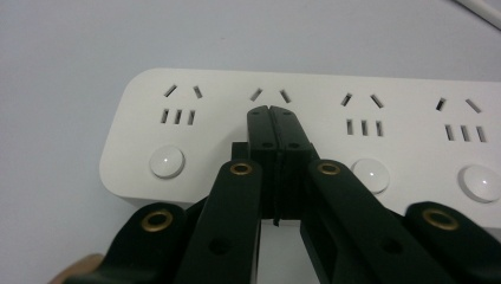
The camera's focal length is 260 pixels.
**Not the length, the width: how wide is the round white button?**
1.4 cm

